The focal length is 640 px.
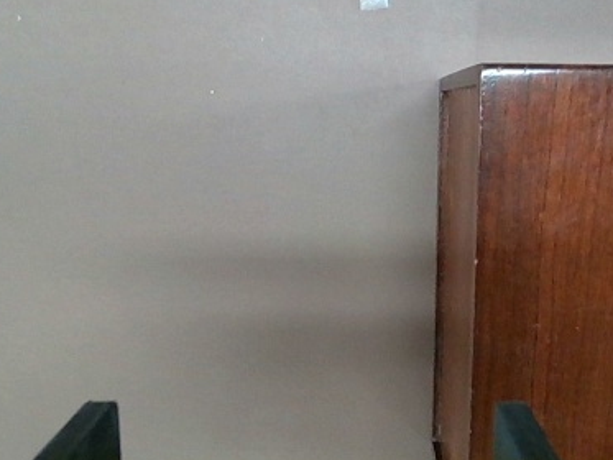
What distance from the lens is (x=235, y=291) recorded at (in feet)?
1.964

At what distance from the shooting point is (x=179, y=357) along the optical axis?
61.5 cm

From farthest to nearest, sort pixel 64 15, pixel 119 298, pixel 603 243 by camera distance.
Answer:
pixel 119 298 → pixel 64 15 → pixel 603 243

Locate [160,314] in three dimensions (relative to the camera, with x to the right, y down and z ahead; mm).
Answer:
(-135, 78, 609)

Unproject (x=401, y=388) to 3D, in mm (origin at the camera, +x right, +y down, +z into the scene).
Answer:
(90, 148, 604)

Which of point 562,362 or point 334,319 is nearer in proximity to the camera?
point 562,362

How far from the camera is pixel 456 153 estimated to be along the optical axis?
1.459ft

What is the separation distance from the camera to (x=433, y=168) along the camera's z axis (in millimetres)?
562

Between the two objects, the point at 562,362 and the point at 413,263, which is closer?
the point at 562,362

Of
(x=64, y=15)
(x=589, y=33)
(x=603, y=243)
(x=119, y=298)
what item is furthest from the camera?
(x=119, y=298)

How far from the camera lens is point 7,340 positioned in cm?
62.6

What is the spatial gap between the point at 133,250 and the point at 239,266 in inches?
3.86

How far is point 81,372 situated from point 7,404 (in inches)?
3.21

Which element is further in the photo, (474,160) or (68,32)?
(68,32)

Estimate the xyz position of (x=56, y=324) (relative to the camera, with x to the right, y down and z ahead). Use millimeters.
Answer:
(-233, 88, 619)

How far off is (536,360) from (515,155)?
12.3 cm

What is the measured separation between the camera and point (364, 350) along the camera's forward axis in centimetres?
60.0

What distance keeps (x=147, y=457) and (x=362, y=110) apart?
389mm

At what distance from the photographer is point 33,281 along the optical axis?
0.613 metres

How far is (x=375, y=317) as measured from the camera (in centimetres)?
59.3

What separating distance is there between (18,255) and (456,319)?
16.05 inches

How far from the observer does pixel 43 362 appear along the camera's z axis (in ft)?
2.059

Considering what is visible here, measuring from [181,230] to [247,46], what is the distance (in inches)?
6.95
